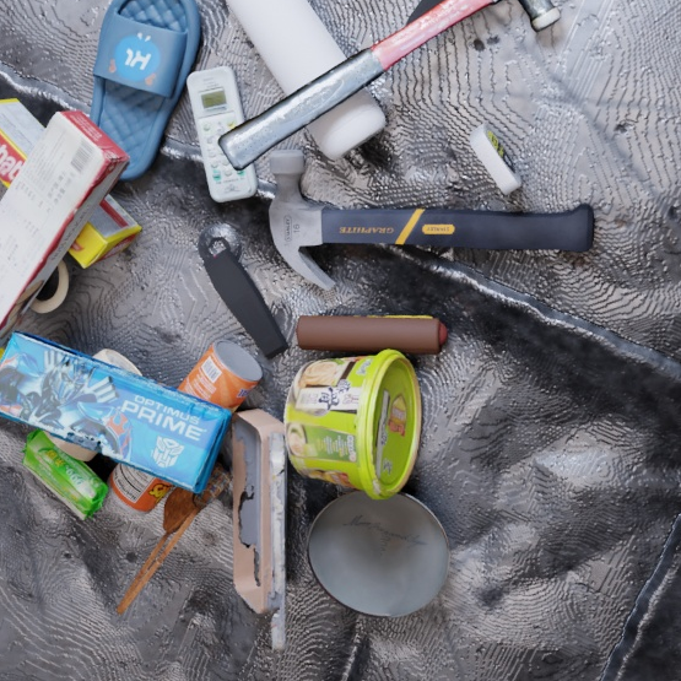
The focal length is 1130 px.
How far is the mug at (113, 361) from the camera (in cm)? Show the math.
Opposite edges: (122, 354), (68, 455)
True span across the line of sight ≈ 12.5 cm
Span in the image = √((122 − 68)² + (455 − 354)²) = 115 px
Depth = focal length × true span / span in the image = 1130 × 12.5 / 115 = 122.8 cm
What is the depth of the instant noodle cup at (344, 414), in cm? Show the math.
Opposite edges: (383, 351), (383, 499)
True span across the line of sight ≈ 14.6 cm
Span in the image = 499 − 351 = 148 px
Depth = focal length × true span / span in the image = 1130 × 14.6 / 148 = 111.5 cm
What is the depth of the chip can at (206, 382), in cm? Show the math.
Opposite edges: (246, 350), (121, 501)
True span across the line of sight ≈ 21.1 cm
Span in the image = √((246 − 121)² + (501 − 350)²) = 196 px
Depth = focal length × true span / span in the image = 1130 × 21.1 / 196 = 121.6 cm
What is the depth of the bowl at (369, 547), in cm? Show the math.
Opposite edges: (307, 554), (448, 554)
True span across the line of sight ≈ 14.7 cm
Span in the image = 448 − 307 = 141 px
Depth = focal length × true span / span in the image = 1130 × 14.7 / 141 = 117.8 cm
